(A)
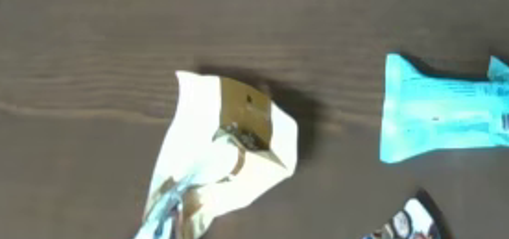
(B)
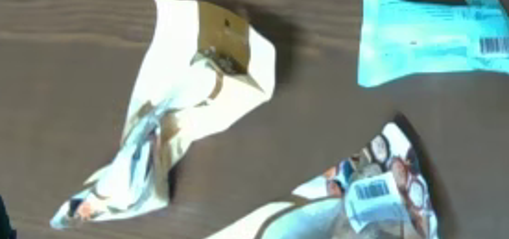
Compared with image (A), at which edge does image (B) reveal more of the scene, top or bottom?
Bottom.
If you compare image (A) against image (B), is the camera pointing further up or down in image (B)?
Down.
